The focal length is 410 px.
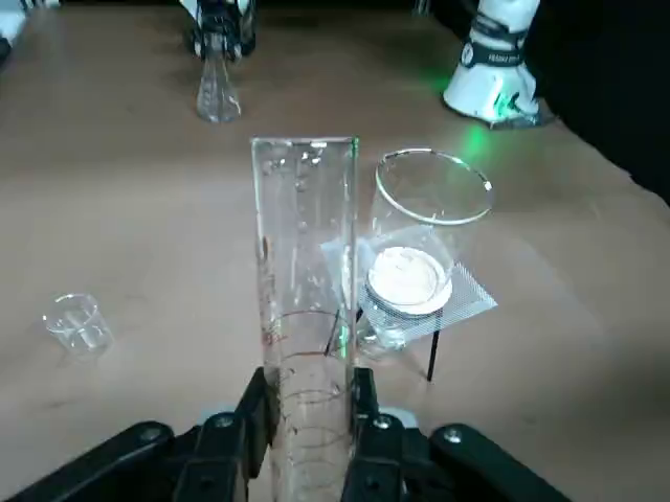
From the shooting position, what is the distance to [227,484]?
0.263 ft

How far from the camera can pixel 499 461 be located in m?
0.092

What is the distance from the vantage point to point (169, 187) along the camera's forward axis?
0.654m

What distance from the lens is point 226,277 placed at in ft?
1.783

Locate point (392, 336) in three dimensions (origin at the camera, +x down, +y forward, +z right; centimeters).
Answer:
(7.1, 36.1, 4.9)

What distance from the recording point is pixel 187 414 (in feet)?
1.379

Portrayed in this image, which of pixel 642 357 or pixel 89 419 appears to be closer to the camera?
pixel 89 419

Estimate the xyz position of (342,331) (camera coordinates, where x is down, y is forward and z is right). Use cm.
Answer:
(2.3, 12.7, 0.2)

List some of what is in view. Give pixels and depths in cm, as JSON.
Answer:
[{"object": "upright graduated cylinder", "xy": [303, 293], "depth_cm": 12.2}]

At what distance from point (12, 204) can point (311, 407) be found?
2.211ft

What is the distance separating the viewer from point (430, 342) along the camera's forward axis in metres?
0.507

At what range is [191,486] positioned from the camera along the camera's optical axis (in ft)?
0.253

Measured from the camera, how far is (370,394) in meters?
0.128

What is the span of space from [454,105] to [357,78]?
24.4cm

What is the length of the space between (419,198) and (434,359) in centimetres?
22.4

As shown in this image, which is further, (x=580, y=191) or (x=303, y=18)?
(x=303, y=18)

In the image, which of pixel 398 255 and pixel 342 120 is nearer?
pixel 398 255

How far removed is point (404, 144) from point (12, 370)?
699 millimetres
